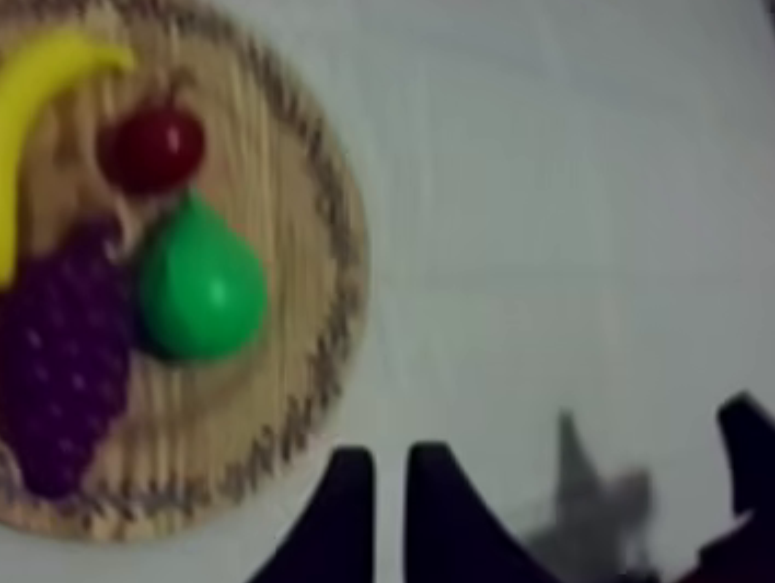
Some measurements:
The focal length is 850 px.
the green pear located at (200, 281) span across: 2.7 in
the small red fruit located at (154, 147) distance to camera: 16.7 in
